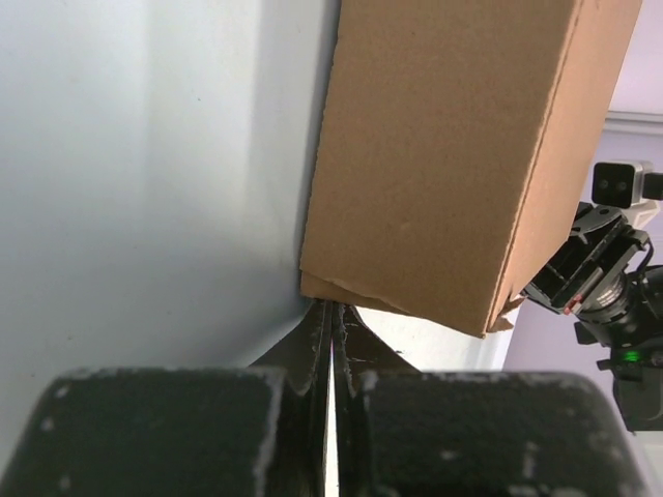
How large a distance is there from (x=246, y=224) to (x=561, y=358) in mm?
862

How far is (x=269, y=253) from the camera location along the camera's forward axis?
10.8 centimetres

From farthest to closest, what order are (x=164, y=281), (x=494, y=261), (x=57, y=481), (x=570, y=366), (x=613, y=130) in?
(x=570, y=366), (x=613, y=130), (x=494, y=261), (x=164, y=281), (x=57, y=481)

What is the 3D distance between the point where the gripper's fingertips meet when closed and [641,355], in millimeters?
397

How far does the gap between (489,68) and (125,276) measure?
0.093 metres

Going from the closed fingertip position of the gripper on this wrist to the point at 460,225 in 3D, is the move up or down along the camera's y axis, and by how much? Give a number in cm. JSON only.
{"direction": "up", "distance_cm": 2.5}

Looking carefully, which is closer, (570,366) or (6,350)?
(6,350)

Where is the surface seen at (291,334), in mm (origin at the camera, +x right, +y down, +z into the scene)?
(-11, 20, 100)

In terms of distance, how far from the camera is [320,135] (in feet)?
0.394

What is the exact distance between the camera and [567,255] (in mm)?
364

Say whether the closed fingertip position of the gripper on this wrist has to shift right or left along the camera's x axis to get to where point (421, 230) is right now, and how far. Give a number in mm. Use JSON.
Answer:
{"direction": "right", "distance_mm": 25}

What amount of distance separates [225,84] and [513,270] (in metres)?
0.090

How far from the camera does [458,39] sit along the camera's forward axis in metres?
0.098

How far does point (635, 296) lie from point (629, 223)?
0.238 ft

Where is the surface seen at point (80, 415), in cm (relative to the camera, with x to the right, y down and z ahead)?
(-2.0, 1.3, 3.2)

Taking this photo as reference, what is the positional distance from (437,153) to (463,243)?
2.5 centimetres

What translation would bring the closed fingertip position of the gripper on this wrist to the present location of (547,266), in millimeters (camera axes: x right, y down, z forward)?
(193, -4, 213)

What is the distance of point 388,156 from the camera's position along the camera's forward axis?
4.40 inches

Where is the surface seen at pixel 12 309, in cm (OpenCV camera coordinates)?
(-4.8, 0.9, 6.0)

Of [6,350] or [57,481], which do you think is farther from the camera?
[6,350]

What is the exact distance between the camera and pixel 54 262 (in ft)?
0.208

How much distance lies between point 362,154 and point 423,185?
2.0cm

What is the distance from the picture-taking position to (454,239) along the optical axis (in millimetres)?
107

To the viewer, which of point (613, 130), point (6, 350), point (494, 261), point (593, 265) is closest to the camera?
point (6, 350)

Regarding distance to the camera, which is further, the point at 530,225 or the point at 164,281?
the point at 530,225

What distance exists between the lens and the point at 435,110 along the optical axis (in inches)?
4.09

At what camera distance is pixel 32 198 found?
0.059 m
